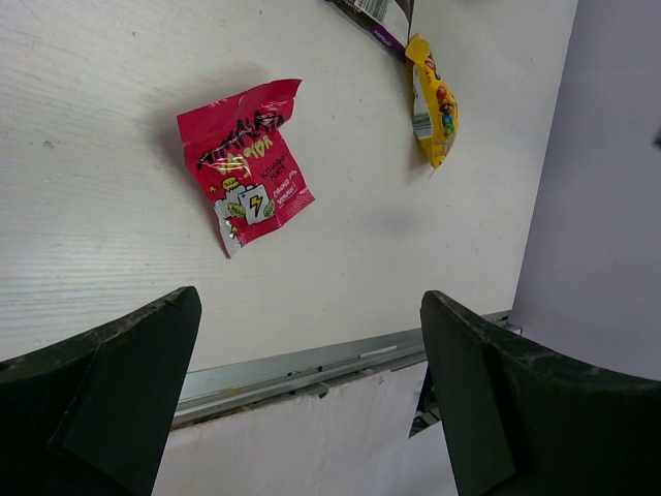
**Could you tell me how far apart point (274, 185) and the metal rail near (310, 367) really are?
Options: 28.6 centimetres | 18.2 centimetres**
18.2 centimetres

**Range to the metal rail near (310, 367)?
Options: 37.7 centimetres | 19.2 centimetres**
37.7 centimetres

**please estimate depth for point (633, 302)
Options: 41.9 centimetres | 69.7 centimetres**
69.7 centimetres

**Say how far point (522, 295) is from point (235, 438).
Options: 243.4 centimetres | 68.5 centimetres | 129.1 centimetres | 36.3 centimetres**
68.5 centimetres

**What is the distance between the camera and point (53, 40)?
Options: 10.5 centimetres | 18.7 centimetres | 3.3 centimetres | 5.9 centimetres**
18.7 centimetres

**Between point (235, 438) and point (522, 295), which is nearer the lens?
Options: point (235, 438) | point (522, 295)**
point (235, 438)

